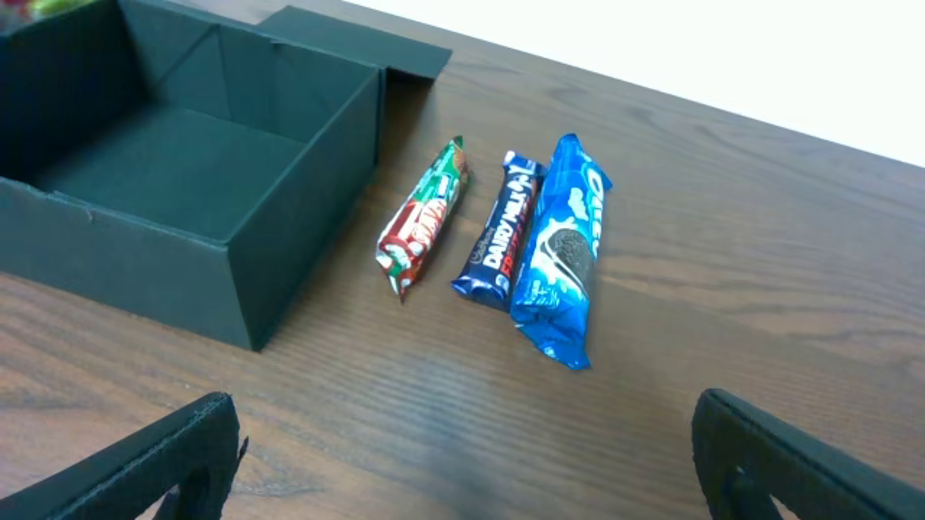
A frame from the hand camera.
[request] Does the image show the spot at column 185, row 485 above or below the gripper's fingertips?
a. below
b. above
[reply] a
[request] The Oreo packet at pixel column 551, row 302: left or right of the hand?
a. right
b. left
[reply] a
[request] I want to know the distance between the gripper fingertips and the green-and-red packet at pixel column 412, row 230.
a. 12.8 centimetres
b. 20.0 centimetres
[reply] b
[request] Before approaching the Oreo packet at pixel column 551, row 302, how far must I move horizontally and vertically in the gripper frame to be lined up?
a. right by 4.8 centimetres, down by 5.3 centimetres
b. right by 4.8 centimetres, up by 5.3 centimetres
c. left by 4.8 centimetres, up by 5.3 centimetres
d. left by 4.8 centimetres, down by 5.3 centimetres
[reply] a
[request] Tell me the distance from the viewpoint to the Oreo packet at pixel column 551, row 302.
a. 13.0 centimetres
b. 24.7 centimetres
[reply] b
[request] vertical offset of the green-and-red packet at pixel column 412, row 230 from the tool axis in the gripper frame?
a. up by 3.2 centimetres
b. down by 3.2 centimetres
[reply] b
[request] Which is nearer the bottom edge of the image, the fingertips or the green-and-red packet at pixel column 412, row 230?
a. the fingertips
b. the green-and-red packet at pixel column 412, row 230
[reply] a
